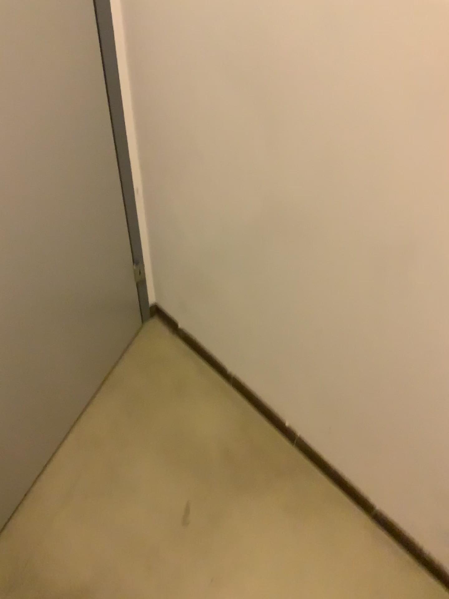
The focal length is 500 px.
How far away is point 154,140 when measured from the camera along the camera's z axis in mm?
1153

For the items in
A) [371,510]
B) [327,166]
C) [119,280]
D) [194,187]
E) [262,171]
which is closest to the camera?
[327,166]

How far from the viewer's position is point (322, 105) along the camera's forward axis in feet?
2.47

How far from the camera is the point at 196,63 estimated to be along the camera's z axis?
3.02ft

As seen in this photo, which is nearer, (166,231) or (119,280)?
(166,231)

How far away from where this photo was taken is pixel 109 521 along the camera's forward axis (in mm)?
1224

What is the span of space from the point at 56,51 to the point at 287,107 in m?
0.43

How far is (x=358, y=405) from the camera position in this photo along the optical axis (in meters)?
1.08

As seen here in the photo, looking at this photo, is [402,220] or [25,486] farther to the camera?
[25,486]

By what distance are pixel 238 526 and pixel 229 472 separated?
135mm

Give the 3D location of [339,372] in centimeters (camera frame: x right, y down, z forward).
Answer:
(25, 17, 107)

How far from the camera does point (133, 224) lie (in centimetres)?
139

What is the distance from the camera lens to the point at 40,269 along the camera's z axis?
1.04 metres

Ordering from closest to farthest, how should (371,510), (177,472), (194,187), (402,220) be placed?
1. (402,220)
2. (194,187)
3. (371,510)
4. (177,472)

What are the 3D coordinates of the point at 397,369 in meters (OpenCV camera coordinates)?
(0.32, 0.14, 0.92)

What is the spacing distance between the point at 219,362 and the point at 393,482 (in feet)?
1.90

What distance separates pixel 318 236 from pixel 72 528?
911 mm

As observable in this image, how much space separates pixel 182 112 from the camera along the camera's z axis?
1025 millimetres

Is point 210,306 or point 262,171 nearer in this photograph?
point 262,171

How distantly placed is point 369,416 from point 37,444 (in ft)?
2.66

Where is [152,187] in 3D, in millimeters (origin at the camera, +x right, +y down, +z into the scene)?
(-181, -268, 1265)

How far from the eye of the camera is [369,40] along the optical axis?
0.65 metres

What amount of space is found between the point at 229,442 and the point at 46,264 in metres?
0.69
